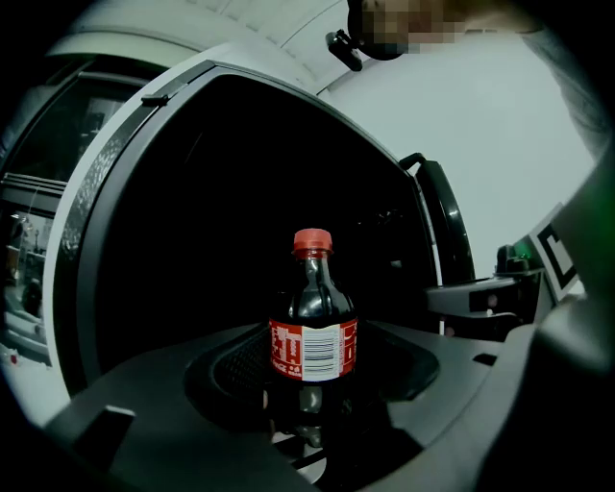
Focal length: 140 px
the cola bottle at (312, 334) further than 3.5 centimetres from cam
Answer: Yes.
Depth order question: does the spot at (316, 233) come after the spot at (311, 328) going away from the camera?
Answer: Yes.
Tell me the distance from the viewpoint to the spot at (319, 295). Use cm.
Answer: 8.2 centimetres.
